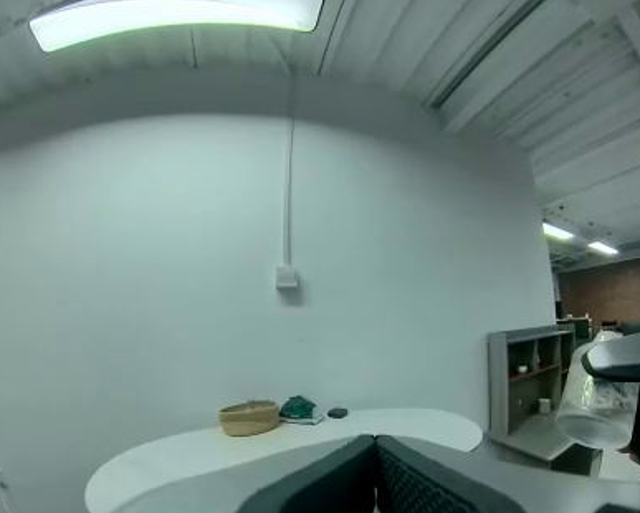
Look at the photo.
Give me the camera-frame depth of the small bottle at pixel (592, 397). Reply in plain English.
Approximately 9.1 cm.
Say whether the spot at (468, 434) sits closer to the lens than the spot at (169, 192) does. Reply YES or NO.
YES
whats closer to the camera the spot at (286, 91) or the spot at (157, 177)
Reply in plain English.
It's the spot at (157, 177).
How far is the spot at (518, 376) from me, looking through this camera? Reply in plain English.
That's 99.4 cm.
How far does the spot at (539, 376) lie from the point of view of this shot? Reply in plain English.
It's about 111.0 cm away.
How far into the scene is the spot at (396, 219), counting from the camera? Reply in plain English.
Looks like 127.0 cm.
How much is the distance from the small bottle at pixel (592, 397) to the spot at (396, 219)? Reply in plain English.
Somewhere around 123.1 cm.
